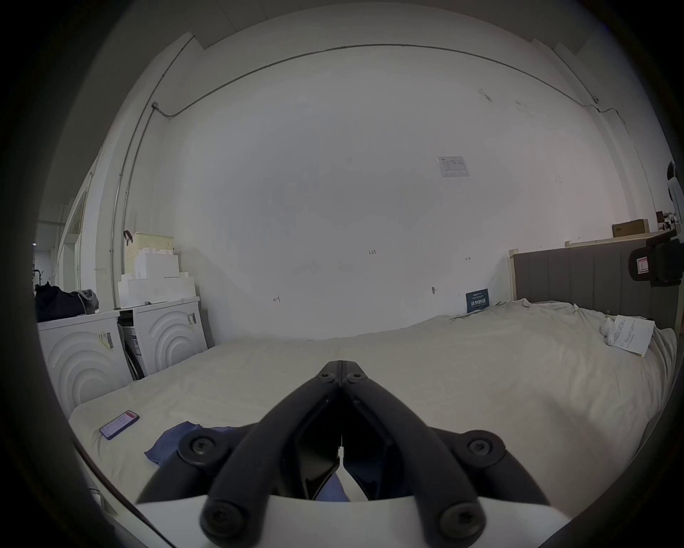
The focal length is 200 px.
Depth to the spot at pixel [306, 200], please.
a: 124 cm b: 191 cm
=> a: 124 cm
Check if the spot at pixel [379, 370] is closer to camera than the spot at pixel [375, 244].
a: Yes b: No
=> a: Yes
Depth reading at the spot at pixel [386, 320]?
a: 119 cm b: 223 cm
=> a: 119 cm
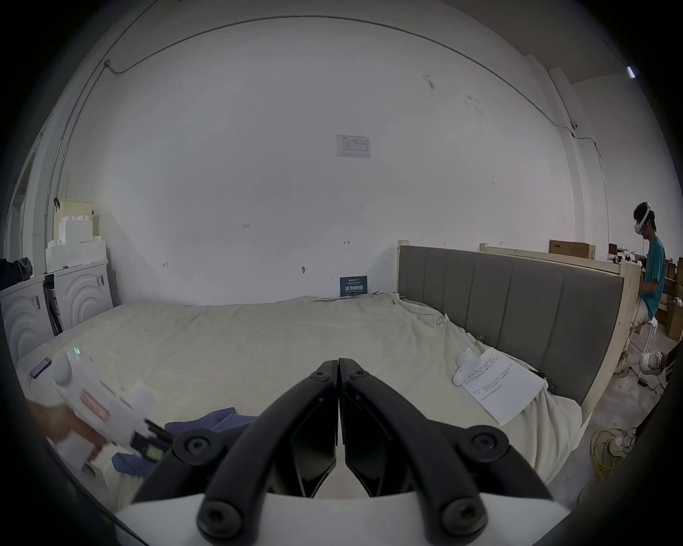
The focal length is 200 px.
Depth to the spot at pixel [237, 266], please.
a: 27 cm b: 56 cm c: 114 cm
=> c: 114 cm
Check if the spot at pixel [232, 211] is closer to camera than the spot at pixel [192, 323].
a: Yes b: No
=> b: No
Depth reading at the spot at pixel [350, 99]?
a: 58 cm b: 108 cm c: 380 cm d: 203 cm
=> b: 108 cm
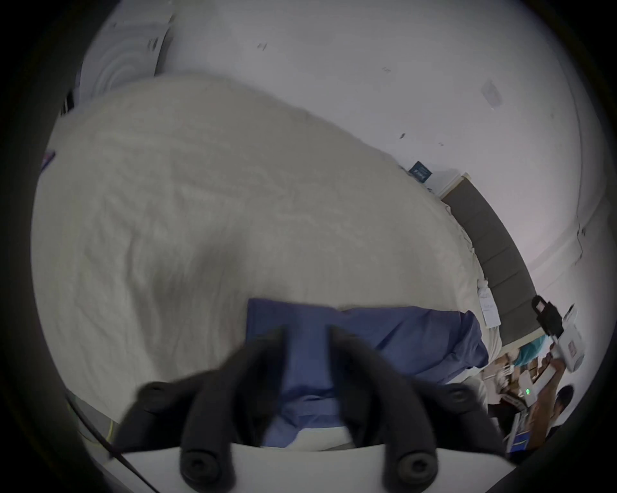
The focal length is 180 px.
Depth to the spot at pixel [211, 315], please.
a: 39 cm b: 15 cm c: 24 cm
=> b: 15 cm
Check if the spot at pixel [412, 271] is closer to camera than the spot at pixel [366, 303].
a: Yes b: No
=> b: No
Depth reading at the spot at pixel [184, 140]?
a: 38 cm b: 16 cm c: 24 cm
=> c: 24 cm
